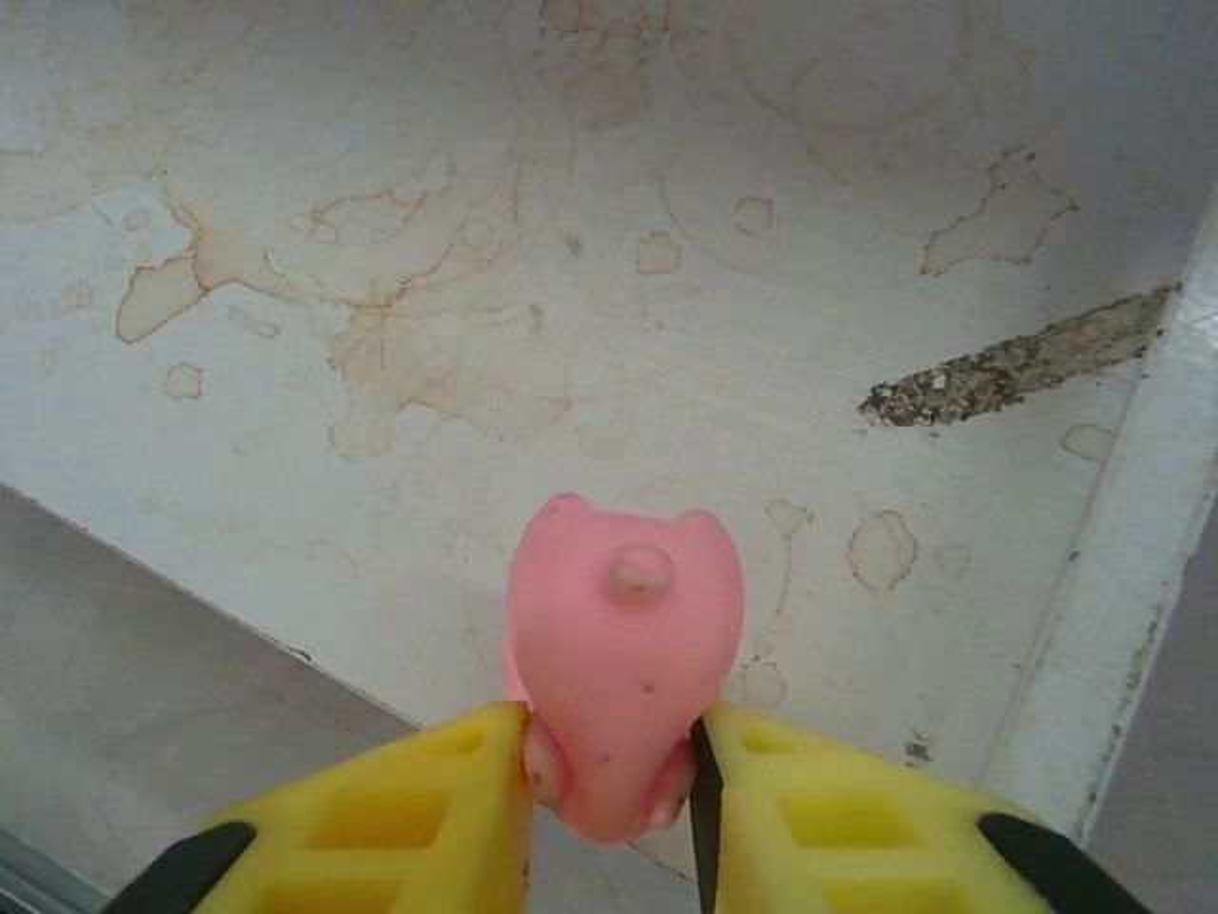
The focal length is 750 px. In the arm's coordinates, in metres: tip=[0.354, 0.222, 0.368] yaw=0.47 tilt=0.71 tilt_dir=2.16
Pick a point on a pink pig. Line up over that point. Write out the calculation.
Pink pig: pixel (623, 600)
Spot straight below the gripper: (612, 741)
Offset right in the picture ≈ 0.004 m
Offset up in the picture ≈ 0.016 m
Picture right, in the arm's axes = (cos(yaw), sin(yaw)) = (cos(0.47), sin(0.47)) = (0.892, 0.453)
Picture up, in the arm's axes = (-sin(yaw), cos(yaw)) = (-0.453, 0.892)
Move = offset right · picture right + offset up · picture up = 0.004 · (0.892, 0.453) + 0.016 · (-0.453, 0.892) = (-0.004, 0.016) m
Goal = tip + move = (0.354, 0.222) + (-0.004, 0.016) = (0.350, 0.238) m
Distance to move = √((-0.004)² + 0.016²) = 0.016 m
Lined up to begin with (within 0.02 m)? 0.016 < 0.02, so yes
